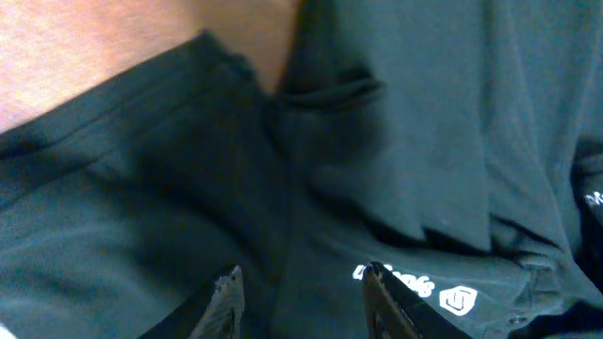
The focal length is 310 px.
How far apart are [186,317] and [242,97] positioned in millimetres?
109

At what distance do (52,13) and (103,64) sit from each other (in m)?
0.024

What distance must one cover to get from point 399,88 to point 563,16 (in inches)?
6.14

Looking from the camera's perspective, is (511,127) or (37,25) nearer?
(37,25)

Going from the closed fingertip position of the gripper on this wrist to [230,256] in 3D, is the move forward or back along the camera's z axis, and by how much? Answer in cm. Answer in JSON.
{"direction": "forward", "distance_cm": 5.4}

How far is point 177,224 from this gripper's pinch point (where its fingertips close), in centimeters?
7.2

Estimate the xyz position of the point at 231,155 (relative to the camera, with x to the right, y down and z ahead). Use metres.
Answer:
(-0.035, -0.007, 0.148)

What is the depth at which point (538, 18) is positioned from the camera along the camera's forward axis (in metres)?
0.216

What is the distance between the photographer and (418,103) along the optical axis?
0.604 feet

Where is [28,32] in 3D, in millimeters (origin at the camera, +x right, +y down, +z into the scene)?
(-104, -52, 115)

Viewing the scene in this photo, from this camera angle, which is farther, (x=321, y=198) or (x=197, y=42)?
(x=321, y=198)

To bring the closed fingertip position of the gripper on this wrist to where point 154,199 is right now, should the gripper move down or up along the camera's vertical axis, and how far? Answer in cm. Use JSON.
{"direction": "up", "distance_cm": 2.1}

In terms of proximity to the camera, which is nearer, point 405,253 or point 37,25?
point 37,25

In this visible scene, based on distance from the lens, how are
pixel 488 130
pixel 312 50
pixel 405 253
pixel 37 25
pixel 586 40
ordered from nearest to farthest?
pixel 37 25, pixel 312 50, pixel 405 253, pixel 488 130, pixel 586 40

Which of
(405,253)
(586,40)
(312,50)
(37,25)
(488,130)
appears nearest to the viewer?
(37,25)

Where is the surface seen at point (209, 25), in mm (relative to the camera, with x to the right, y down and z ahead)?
(-43, -66, 140)

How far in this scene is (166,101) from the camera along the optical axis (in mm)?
135

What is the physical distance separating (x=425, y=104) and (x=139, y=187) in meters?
0.162

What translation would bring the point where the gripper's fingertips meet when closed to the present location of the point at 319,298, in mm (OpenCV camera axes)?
(10, 37, 73)

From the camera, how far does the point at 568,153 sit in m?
0.237

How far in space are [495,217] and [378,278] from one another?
17.4 centimetres

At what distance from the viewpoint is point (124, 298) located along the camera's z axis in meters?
0.130

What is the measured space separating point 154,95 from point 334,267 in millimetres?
125

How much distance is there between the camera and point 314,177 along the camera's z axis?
0.163m

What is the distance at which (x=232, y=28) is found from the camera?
14.4cm

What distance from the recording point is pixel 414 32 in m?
0.181

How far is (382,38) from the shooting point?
0.169 metres
